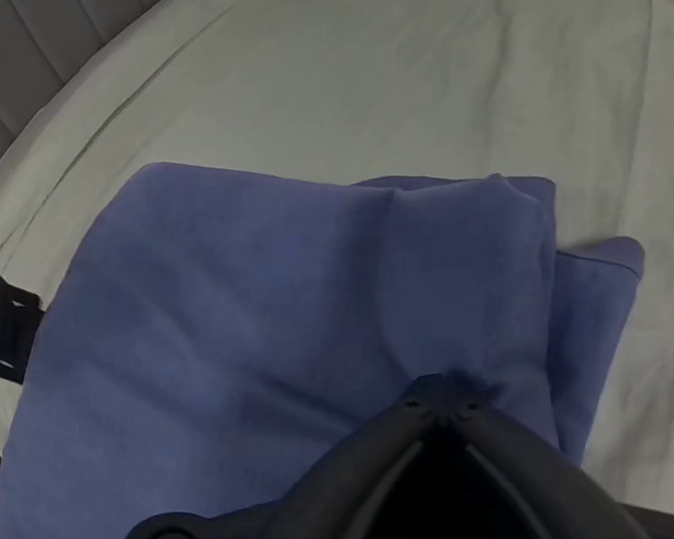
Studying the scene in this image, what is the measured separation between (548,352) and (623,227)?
64 mm

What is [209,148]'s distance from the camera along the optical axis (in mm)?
260

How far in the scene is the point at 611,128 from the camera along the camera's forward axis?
14.6 cm

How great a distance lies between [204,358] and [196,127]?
20.8 cm

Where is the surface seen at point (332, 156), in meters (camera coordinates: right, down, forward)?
(-0.004, -0.060, 0.206)

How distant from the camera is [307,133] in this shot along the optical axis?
0.739ft

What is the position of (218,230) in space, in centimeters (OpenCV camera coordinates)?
(-4.7, -1.4, 15.1)

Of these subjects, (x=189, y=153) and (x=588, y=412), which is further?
(x=189, y=153)

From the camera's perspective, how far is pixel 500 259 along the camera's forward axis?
0.341 ft

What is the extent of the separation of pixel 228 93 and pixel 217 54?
4.30 inches

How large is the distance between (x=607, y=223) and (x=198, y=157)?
24.8 centimetres

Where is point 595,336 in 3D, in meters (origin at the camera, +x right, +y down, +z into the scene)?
(0.077, 0.023, 0.102)

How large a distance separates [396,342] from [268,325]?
0.046 meters

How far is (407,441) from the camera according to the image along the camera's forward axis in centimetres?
7.7

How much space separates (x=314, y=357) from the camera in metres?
0.130

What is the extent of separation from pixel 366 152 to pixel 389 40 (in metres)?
0.121

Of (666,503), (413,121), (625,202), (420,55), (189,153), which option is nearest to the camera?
(666,503)

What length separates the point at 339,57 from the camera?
10.35 inches

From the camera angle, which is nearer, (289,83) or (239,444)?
(239,444)

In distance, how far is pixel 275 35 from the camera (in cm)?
33.3

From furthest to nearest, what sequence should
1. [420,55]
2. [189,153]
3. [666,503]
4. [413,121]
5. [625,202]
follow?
[189,153] > [420,55] > [413,121] > [625,202] > [666,503]

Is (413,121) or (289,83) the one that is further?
(289,83)

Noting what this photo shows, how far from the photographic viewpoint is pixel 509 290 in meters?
0.102
